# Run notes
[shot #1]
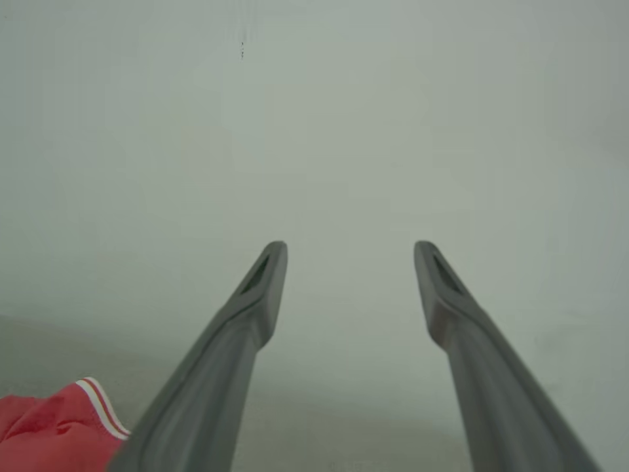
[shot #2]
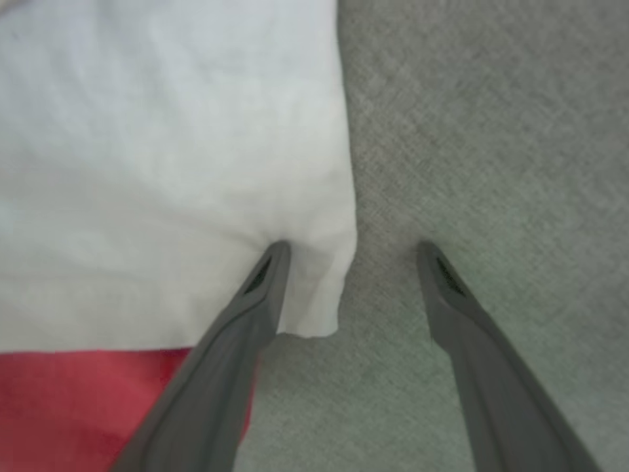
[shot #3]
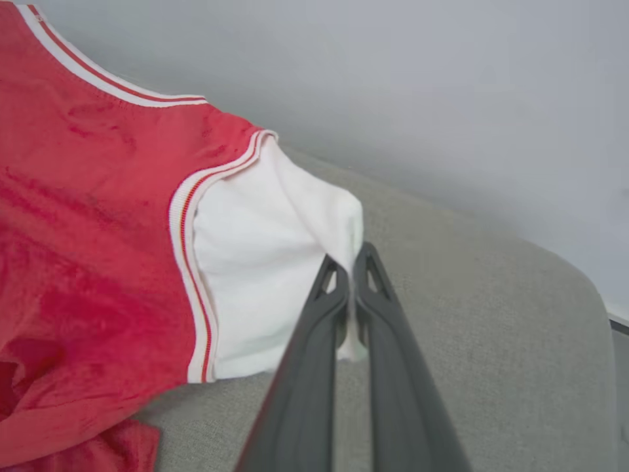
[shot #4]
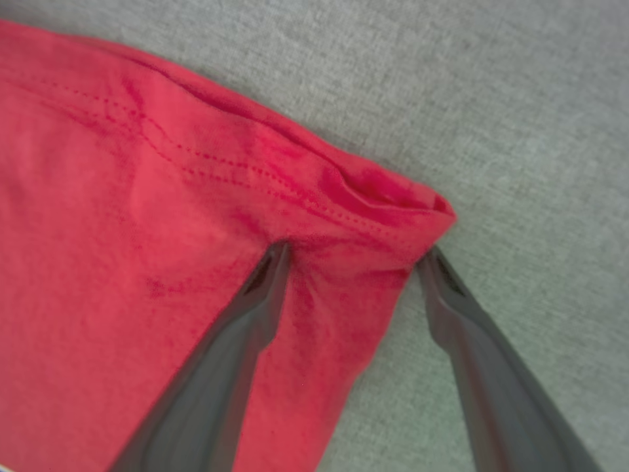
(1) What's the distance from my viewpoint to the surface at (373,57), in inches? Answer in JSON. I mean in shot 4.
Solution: {"estimate_in": 3.9}
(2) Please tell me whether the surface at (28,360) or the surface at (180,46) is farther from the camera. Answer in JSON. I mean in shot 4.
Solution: {"estimate": "surface at (28,360)"}
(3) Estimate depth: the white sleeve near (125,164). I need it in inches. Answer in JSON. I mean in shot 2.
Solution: {"estimate_in": 3.4}
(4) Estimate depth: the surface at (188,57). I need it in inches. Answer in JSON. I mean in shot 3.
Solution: {"estimate_in": 20.8}
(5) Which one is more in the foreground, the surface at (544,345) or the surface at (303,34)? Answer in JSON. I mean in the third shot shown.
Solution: {"estimate": "surface at (544,345)"}
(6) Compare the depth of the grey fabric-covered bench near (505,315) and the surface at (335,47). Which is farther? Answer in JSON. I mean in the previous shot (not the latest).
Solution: {"estimate": "surface at (335,47)"}
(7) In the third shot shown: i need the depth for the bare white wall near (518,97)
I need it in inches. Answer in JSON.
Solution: {"estimate_in": 14.6}
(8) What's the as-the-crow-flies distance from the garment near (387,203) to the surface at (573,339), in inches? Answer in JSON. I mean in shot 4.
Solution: {"estimate_in": 3.8}
